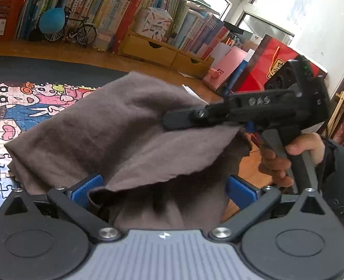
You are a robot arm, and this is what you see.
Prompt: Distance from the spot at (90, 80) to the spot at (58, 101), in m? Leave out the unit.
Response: 0.118

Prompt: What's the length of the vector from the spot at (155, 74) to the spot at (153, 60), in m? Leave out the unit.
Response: 0.119

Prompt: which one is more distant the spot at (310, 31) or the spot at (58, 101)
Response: spot at (310, 31)

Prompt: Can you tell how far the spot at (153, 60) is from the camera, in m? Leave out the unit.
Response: 0.685

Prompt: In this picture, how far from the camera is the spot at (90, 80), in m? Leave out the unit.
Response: 0.343

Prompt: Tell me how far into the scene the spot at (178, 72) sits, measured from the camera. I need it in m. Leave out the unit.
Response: 0.776

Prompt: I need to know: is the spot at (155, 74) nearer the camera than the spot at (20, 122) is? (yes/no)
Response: no

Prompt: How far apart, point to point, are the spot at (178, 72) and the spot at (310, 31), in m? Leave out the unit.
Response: 0.767

